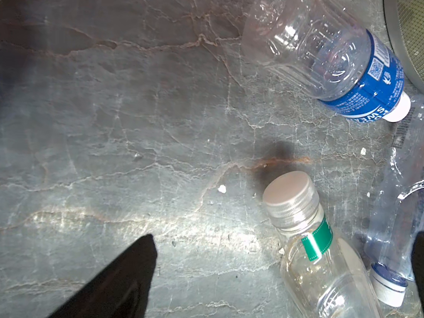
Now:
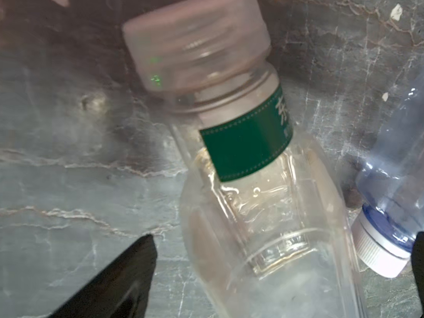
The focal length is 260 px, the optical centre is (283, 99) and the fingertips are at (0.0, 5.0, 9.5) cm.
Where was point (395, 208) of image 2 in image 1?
[388, 261]
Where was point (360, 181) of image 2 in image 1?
[366, 249]
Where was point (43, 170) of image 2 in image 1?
[208, 278]
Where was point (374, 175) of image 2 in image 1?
[373, 243]
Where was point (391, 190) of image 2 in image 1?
[383, 251]
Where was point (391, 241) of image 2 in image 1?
[392, 282]
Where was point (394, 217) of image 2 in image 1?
[389, 266]
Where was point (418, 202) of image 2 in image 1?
[402, 255]
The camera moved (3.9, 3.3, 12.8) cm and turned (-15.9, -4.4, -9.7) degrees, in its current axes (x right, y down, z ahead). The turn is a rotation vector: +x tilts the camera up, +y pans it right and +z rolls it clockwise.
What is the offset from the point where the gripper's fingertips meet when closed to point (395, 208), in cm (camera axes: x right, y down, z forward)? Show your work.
In image 1: (388, 261)
Lens distortion: small, but non-square pixels can throw off triangulation
Depth by eye: about 12.8 cm
Right of the camera: about 5.5 cm
Down from the camera: about 5.0 cm
From the fingertips = (right, down, depth) - fingertips = (5.5, 5.0, 12.8) - (0.0, 5.0, 9.5) = (5.5, 0.0, 3.3) cm
If I closed now, would that point be between the fingertips? no
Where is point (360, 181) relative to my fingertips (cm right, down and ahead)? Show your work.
In image 1: (366, 249)
Lens distortion: small
With the camera's turn undone = (366, 249) rotated by (15.9, 4.4, 9.7) degrees = (359, 178)
Parallax in y = 178 - 181 = -3 px, too small to triangulate
Depth by eye: about 14.8 cm
Right of the camera: about 4.4 cm
Down from the camera: about 4.4 cm
From the fingertips = (right, down, depth) - fingertips = (4.4, 4.4, 14.8) - (0.0, 5.0, 9.5) = (4.4, -0.6, 5.3) cm
If I closed now, would that point be between the fingertips? no
